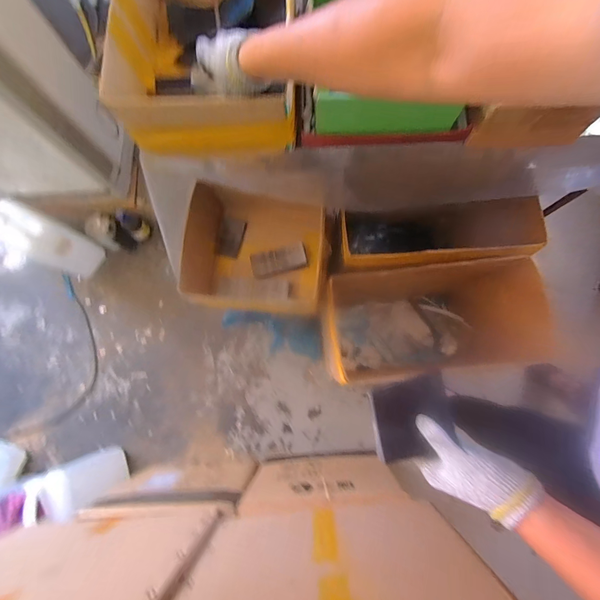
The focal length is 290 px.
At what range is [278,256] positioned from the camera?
2.849 feet

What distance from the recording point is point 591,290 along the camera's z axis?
1271 millimetres

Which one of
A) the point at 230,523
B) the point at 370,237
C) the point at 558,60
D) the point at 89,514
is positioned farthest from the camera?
the point at 370,237

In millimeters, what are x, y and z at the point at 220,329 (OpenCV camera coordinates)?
(-346, 128, 1271)

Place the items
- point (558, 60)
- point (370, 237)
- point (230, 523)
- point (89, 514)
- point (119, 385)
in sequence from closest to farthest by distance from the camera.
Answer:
1. point (558, 60)
2. point (230, 523)
3. point (89, 514)
4. point (370, 237)
5. point (119, 385)

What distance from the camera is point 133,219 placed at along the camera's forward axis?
128.1 centimetres

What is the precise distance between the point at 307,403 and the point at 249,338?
1.180 feet

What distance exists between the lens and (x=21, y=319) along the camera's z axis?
1.390 meters

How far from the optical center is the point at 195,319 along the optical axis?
128.6cm

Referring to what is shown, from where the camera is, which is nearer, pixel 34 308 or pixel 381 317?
pixel 381 317

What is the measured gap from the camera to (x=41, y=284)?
1.363 metres

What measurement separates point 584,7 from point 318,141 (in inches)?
15.03

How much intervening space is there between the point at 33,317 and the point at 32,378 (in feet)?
0.916

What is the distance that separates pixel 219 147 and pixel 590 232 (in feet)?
5.253

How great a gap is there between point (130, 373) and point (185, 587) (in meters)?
0.953

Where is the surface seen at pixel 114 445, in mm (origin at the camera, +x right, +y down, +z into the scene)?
(-744, 583, 1169)

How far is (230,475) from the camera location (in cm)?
106.1

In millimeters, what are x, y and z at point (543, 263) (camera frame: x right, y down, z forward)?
(1137, -172, 1362)

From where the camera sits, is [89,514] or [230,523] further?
[89,514]

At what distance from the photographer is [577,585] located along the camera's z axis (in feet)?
0.855

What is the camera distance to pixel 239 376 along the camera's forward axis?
1198 mm

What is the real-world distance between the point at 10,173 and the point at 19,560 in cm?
132.9
